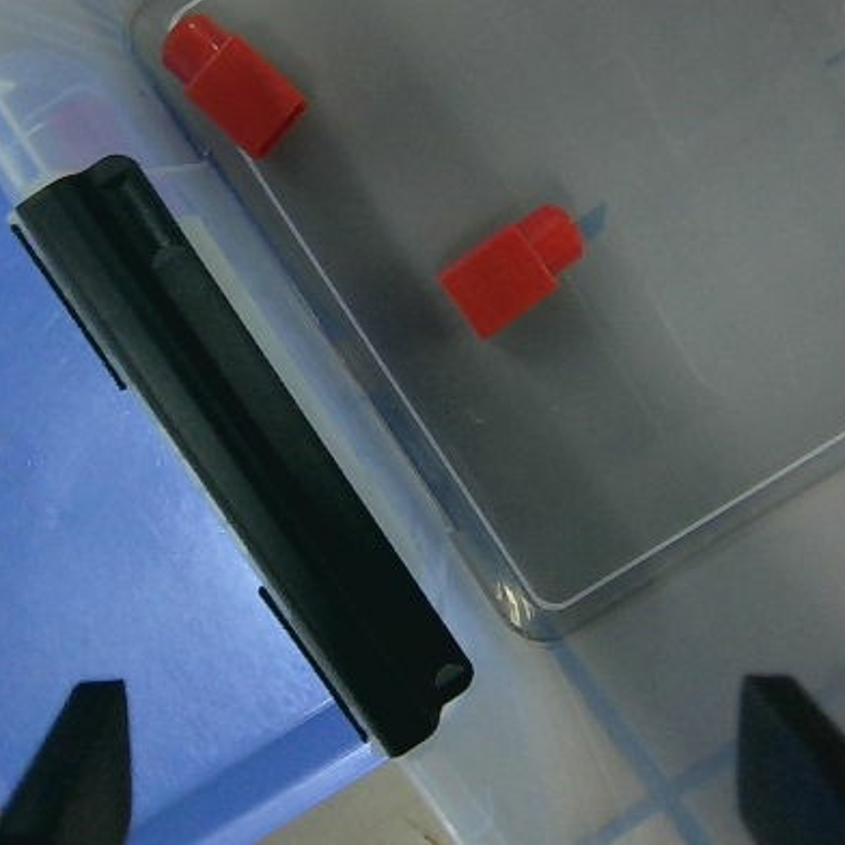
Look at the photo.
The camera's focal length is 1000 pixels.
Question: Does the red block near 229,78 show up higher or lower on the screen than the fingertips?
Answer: Higher.

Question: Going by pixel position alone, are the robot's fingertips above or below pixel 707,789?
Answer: Above.

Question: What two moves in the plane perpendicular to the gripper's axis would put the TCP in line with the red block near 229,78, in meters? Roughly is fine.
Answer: 0.06 m left; 0.13 m up.

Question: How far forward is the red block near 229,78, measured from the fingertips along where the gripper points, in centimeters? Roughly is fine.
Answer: Roughly 24 cm.

